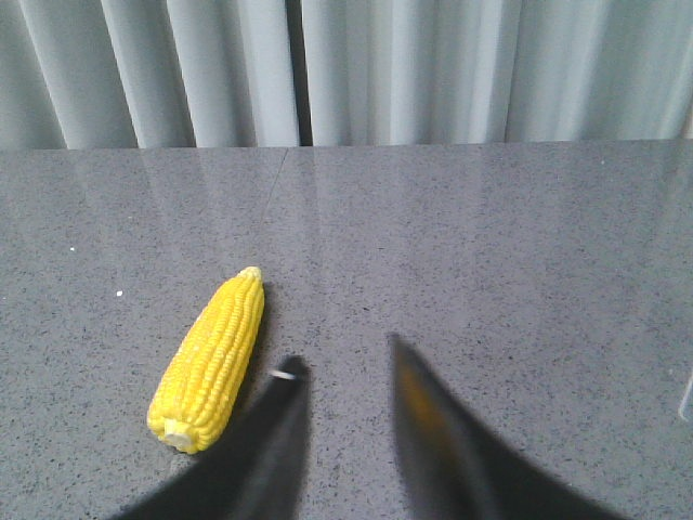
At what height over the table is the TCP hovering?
About 21.5 cm.
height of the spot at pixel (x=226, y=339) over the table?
About 4.3 cm.
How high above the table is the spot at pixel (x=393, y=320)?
About 0.0 cm.
